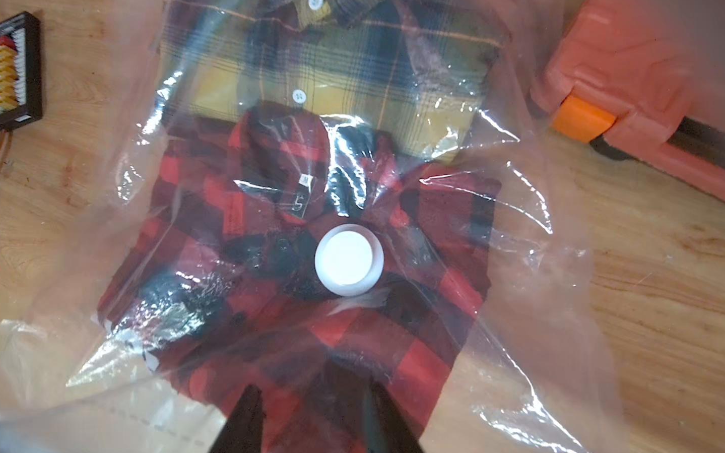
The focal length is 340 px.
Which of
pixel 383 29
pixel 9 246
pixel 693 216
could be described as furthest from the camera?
pixel 9 246

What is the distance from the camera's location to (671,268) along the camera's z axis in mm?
297

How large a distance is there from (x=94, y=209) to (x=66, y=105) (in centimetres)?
14.9

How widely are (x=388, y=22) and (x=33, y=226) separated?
47.7cm

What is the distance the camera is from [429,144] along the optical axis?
25.7 cm

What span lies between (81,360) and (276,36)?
386mm

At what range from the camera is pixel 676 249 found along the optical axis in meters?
0.298

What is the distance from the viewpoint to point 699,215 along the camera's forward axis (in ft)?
0.981

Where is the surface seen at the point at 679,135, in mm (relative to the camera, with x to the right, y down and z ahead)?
(224, -61, 276)

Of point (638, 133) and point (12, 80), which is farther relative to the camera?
point (12, 80)

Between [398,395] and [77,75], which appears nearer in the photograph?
[398,395]

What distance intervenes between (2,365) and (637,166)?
0.688 meters

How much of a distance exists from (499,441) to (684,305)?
0.168 meters

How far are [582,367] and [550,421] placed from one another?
0.152 ft

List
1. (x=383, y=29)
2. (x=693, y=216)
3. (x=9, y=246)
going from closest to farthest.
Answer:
1. (x=383, y=29)
2. (x=693, y=216)
3. (x=9, y=246)

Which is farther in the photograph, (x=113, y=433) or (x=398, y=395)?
(x=113, y=433)

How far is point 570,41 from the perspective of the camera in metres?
0.267

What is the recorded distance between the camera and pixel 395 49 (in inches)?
9.50

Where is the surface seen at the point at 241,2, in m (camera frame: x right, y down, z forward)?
(-0.096, -0.165, 0.250)

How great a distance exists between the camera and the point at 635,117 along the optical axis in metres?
0.258

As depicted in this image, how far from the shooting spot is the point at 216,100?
0.845 ft

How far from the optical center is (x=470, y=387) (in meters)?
0.302

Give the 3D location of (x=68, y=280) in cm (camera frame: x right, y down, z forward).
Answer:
(-35.1, 6.1, 36.1)
